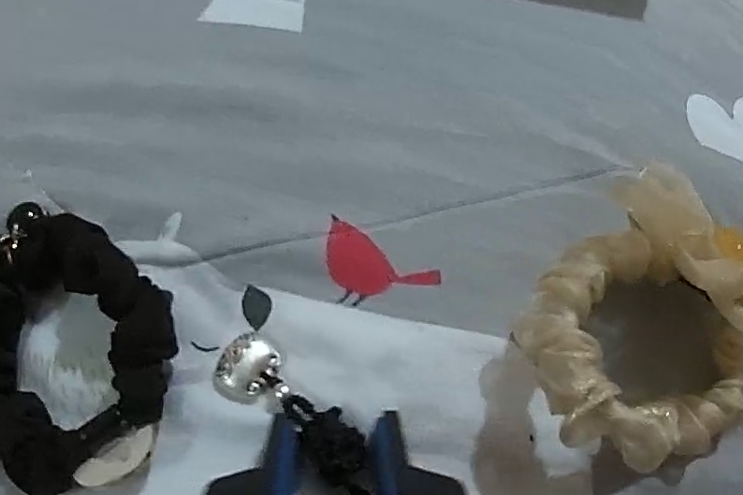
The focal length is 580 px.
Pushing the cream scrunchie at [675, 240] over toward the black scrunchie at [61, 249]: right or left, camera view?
left

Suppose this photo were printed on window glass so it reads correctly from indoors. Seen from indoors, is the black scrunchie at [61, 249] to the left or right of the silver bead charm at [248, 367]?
left

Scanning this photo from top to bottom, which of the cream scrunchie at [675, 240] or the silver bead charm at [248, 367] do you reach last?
the silver bead charm

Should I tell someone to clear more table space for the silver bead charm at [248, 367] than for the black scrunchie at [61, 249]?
no

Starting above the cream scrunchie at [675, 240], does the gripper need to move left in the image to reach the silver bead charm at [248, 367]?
yes

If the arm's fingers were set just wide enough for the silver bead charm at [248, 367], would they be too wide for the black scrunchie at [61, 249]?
no

